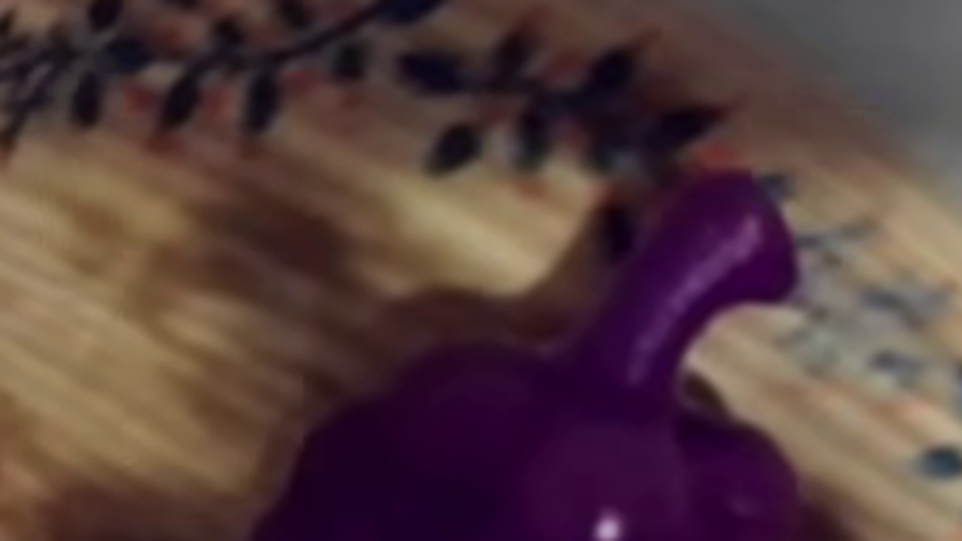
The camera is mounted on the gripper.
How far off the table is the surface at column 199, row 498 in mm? 0 mm
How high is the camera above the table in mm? 141 mm
